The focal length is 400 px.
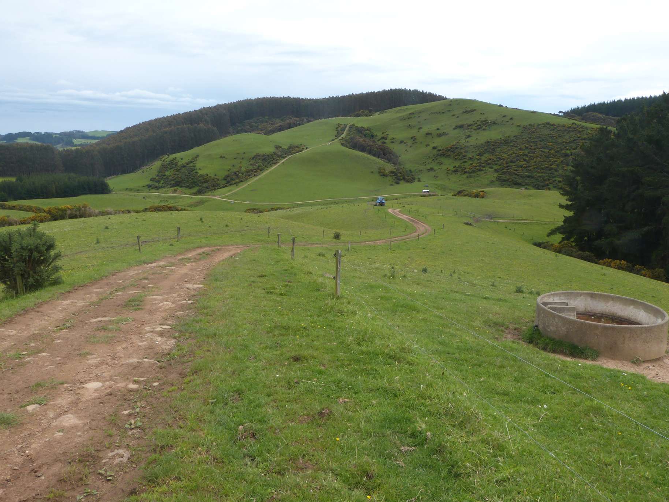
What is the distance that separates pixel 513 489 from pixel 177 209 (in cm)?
7075

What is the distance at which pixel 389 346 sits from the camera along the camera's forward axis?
9433mm

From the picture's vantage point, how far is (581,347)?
1205cm

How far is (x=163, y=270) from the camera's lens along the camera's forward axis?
742 inches

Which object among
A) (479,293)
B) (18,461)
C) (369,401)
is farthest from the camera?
(479,293)

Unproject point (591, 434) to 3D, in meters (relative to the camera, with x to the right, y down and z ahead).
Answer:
(4.65, 3.32, 7.23)

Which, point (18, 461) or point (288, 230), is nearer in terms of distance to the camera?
point (18, 461)

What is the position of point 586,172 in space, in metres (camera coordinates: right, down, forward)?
(34.55, -10.79, 54.23)

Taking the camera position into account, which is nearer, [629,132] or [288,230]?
[288,230]

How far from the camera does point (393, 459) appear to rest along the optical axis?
5858 mm

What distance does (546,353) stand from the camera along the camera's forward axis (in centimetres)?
1168

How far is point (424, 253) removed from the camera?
34267mm

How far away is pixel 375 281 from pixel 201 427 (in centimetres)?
1413

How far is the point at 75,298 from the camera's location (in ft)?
45.9

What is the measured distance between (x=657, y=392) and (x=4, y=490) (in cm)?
1242

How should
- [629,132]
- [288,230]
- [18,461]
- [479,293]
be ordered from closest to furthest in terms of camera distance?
[18,461] < [479,293] < [288,230] < [629,132]

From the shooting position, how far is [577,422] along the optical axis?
25.1 feet

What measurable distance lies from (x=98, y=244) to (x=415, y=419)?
95.4ft

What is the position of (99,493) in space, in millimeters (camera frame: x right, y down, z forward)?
(-2988, 3081, 5071)

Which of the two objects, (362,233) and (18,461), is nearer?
(18,461)

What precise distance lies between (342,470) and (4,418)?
5507 mm

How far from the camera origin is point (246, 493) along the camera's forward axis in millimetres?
5133

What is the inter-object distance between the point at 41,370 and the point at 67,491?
427 cm
